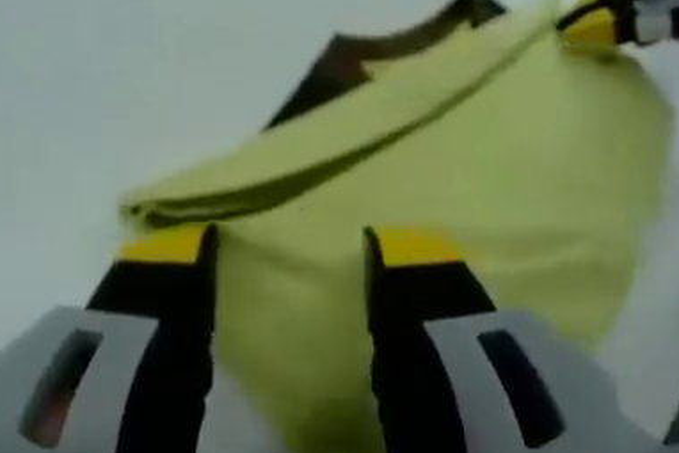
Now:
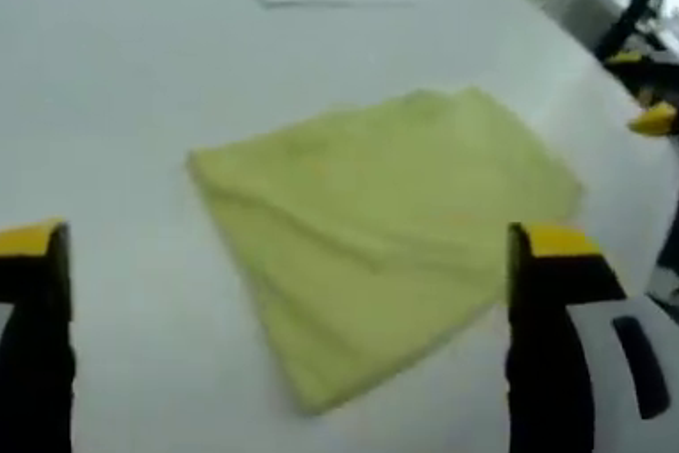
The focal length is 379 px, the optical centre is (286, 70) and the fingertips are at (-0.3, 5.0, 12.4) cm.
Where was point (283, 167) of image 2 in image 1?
[295, 126]
